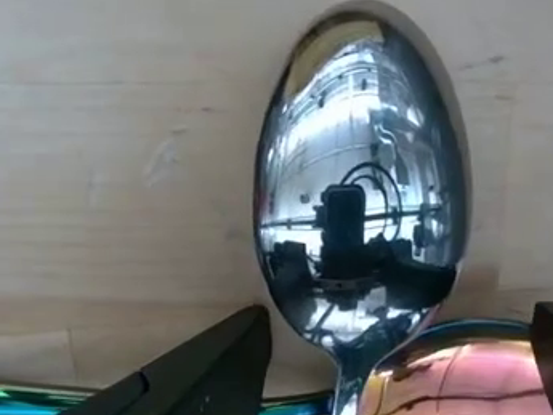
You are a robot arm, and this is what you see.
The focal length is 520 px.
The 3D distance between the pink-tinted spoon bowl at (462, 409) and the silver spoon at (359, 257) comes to 4.2 centimetres.
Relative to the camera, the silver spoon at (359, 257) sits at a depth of 9.1 centimetres.
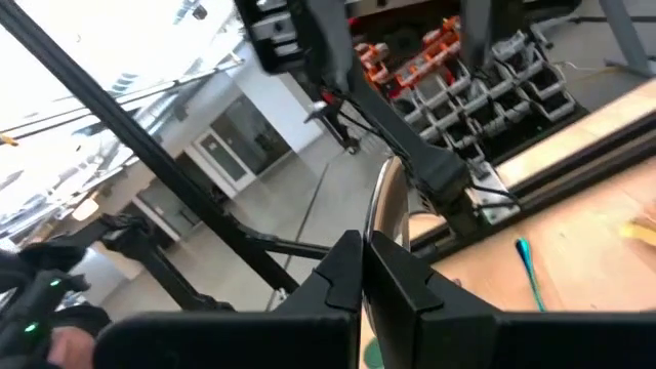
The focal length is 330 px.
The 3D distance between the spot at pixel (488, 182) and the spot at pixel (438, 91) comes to 159.1 centimetres.
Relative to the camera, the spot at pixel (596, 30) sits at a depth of 273.6 centimetres.
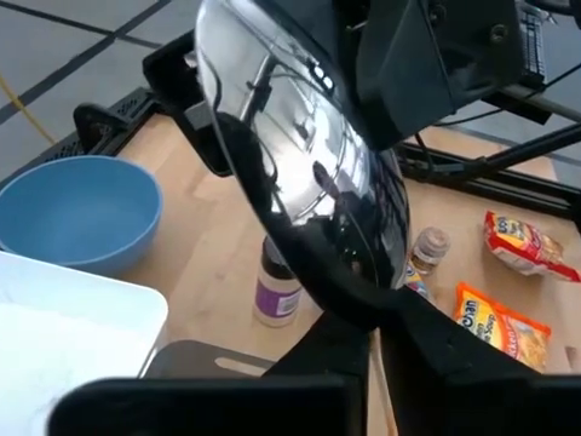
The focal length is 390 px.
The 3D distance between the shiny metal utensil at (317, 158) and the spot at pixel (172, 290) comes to 38.7 centimetres.
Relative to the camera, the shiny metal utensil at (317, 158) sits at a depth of 8.6 centimetres.
